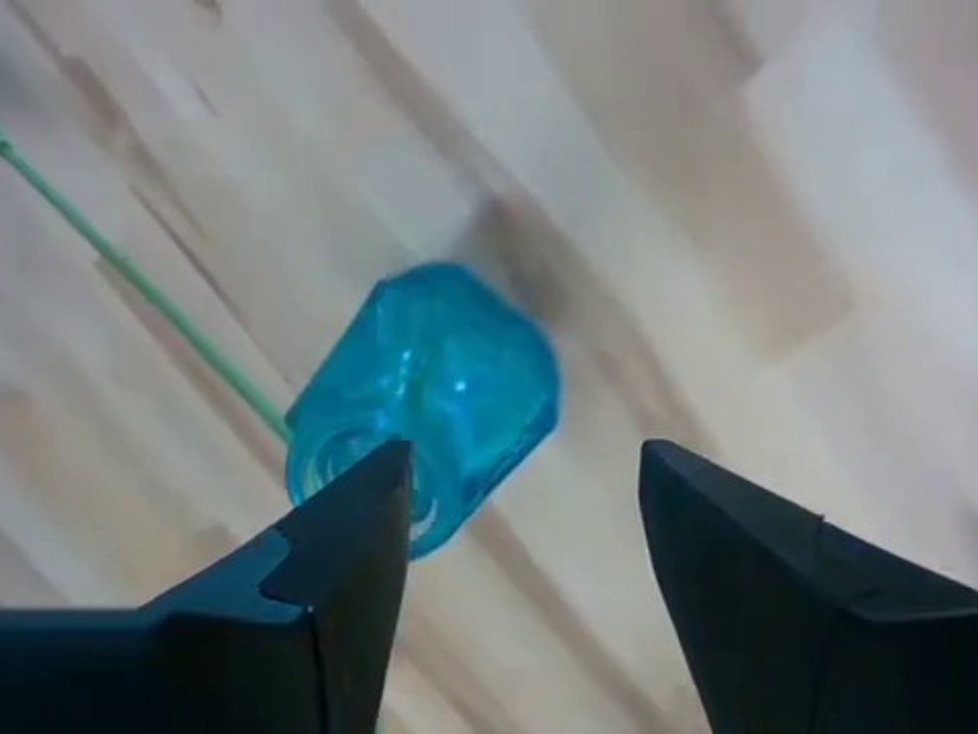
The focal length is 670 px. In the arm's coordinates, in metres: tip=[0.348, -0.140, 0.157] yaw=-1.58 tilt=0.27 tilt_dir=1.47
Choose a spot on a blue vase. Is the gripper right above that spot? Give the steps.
Blue vase: pixel (435, 376)
Where the gripper would land: (617, 273)
Gap right in the picture ≈ -0.044 m
Gap up in the picture ≈ -0.013 m
Picture right, in the arm's axes = (cos(yaw), sin(yaw)) = (cos(-1.58), sin(-1.58)) = (-0.009, -1.000)
Picture up, in the arm's axes = (-sin(yaw), cos(yaw)) = (1.000, -0.009)
Move = gap right × picture right + gap up × picture up = -0.044 × (-0.009, -1.000) + (-0.013) × (1.000, -0.009) = (-0.013, 0.044) m
New position = tip + move = (0.348, -0.140) + (-0.013, 0.044) = (0.335, -0.096) m
Distance to move = √((-0.013)² + 0.044²) = 0.046 m
Lined up (within 0.02 m)? 0.046 ≥ 0.02, so no
